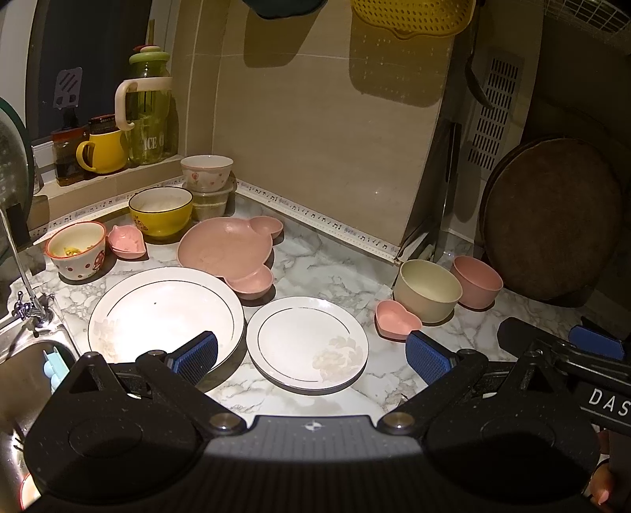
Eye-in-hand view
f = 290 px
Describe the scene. A kitchen counter with a marble pattern holds plates, bowls and small dishes, many of them white or pink. A metal sink is on the left, and a window ledge behind it holds a green jug and a yellow mug. The black gripper with blue pads reaches in from the bottom.
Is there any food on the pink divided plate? No, it's empty.
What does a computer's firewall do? Filters network traffic
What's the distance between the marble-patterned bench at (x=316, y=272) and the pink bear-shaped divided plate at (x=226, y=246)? Roughly 0.175 m.
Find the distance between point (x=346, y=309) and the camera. Roughly 0.455 m.
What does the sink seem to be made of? Metal, likely stainless steel
